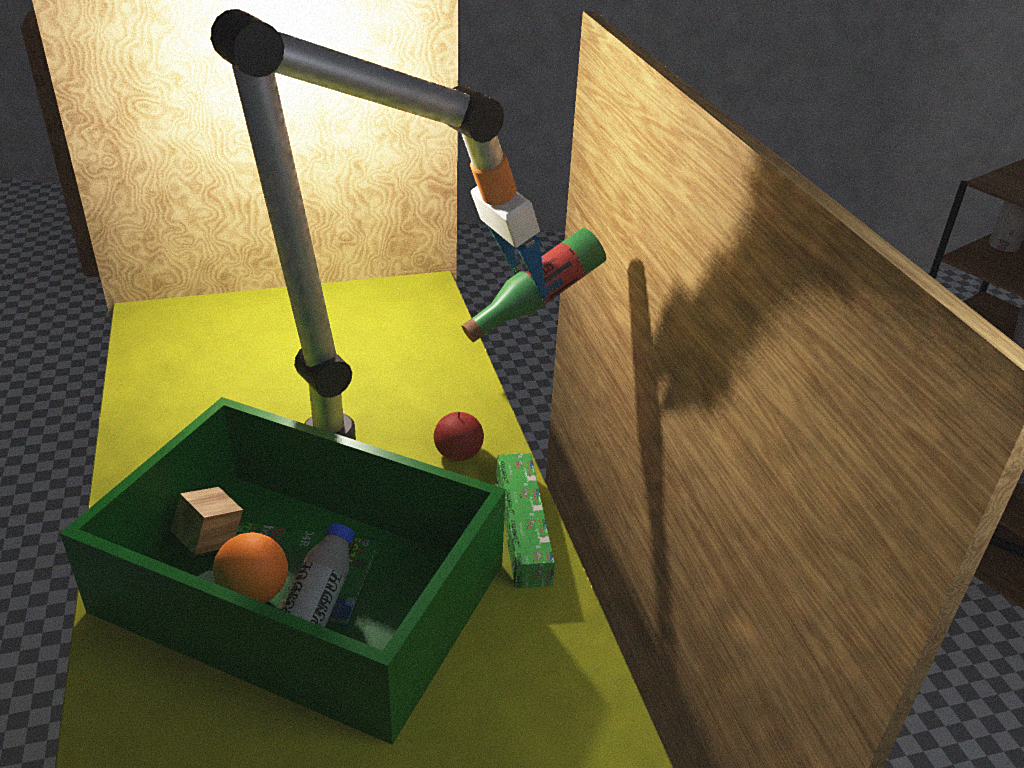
Am I right that pixel 625,456 is closer to the camera than the box near 525,522, or not?
Answer: No
What's the camera depth reading for the bottle near 321,577? A rough figure will do. Write numbers in words.
Answer: Ninety-nine centimetres
Looking at this photo, is the block near 206,519 or pixel 757,91 farther from where the picture was taken?
Answer: Pixel 757,91
Guess how far pixel 343,433 is from the lens. A rough figure will do. Write numbers in words.
Answer: One hundred twenty-four centimetres
Estimate the distance from the camera to pixel 285,86. A rough figure will do. Write numbers in words.
Answer: One hundred forty-two centimetres
Say the depth of pixel 247,517. A rough figure will do. Write numbers in words.
Answer: One hundred fifteen centimetres
